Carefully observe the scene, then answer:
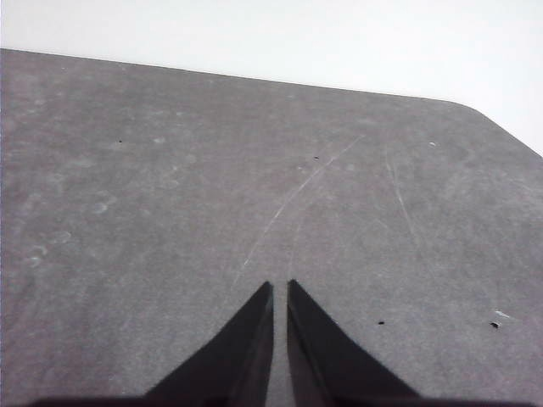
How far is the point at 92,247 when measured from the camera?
0.945ft

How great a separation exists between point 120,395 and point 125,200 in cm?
18.0

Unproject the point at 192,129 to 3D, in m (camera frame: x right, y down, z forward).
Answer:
(-0.109, -0.092, 0.482)

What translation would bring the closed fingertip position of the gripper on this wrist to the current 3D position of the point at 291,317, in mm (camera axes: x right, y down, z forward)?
(3, 1, -20)

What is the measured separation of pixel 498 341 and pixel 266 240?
190mm

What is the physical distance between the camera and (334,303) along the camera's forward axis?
0.28 m

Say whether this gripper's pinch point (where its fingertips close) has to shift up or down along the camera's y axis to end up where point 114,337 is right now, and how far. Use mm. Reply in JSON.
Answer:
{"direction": "down", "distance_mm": 52}

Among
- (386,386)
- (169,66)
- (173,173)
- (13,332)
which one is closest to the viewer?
(386,386)

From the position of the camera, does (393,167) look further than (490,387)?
Yes

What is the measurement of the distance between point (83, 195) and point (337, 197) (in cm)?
24.4

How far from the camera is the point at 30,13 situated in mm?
599

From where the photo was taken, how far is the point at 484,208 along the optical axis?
1.445 ft

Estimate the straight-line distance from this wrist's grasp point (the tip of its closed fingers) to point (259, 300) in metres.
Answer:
0.02

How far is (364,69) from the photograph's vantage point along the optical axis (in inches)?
28.07

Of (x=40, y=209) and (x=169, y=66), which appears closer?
(x=40, y=209)

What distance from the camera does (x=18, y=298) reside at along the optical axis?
242 mm

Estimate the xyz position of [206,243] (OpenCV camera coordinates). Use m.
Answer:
(-0.059, 0.034, 0.312)

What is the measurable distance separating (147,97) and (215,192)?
0.25 meters

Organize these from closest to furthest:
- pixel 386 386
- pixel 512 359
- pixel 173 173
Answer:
pixel 386 386, pixel 512 359, pixel 173 173

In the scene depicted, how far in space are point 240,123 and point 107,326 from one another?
0.34m

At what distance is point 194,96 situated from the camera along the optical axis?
57.9 centimetres

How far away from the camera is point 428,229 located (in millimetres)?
384

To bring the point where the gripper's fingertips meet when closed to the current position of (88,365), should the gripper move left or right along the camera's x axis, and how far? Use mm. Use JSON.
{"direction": "left", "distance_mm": 107}

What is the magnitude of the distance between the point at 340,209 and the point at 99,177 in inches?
9.26

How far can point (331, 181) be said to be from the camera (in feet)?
1.42

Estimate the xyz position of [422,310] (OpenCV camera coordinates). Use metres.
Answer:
(0.109, 0.083, 0.292)

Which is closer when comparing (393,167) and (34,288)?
(34,288)
